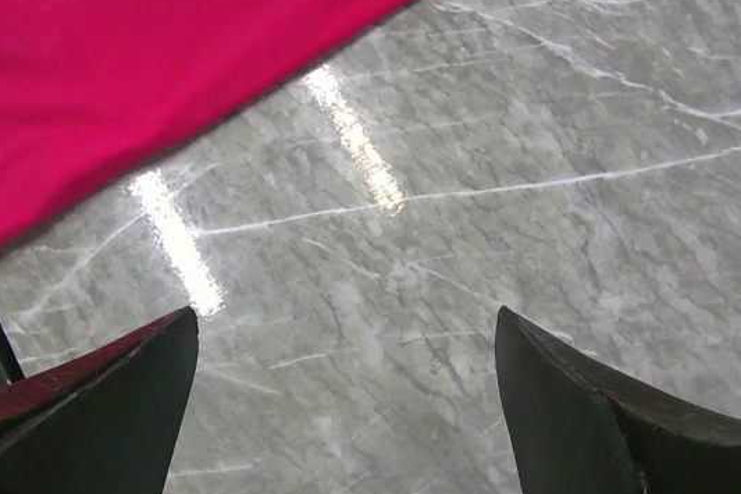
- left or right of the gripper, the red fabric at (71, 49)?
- Left.
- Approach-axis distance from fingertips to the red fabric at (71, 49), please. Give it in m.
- 0.205 m.
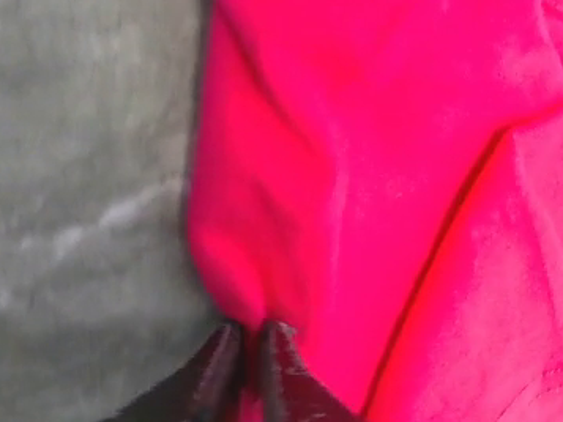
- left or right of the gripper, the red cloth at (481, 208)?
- Right.
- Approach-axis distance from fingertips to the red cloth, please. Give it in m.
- 0.043 m.
